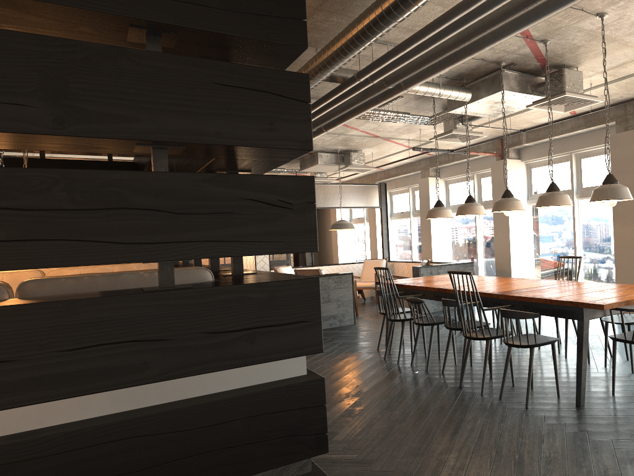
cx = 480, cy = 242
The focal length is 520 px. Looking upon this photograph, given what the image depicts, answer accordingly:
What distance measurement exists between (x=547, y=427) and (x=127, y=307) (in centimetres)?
267

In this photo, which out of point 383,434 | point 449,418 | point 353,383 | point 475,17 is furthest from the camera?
point 353,383

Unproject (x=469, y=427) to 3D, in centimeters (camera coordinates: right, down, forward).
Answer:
(-7, 128, 356)

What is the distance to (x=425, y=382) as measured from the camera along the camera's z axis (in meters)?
4.74

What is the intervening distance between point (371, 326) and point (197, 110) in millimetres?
6421

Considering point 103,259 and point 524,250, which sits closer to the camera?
point 103,259

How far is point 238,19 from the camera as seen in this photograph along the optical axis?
1808mm

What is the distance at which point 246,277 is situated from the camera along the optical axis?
2.14 m

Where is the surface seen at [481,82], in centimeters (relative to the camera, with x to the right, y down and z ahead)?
(1, -182, 583)

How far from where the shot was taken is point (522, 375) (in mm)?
4785

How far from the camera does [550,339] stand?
13.6 ft

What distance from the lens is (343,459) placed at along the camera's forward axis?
3.15m

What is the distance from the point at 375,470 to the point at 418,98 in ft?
15.7

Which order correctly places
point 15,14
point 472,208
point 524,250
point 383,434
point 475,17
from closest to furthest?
point 15,14, point 475,17, point 383,434, point 472,208, point 524,250

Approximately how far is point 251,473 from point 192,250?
0.81 m

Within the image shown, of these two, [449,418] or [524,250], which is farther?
[524,250]

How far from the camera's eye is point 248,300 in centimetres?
182

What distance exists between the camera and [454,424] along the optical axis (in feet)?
12.0

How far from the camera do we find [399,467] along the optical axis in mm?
3006

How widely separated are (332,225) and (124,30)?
8.27m

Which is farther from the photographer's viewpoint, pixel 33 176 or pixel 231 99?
pixel 231 99

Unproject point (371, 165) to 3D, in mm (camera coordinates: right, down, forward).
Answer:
(-2588, -1854, 12249)

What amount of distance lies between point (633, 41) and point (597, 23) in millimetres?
651
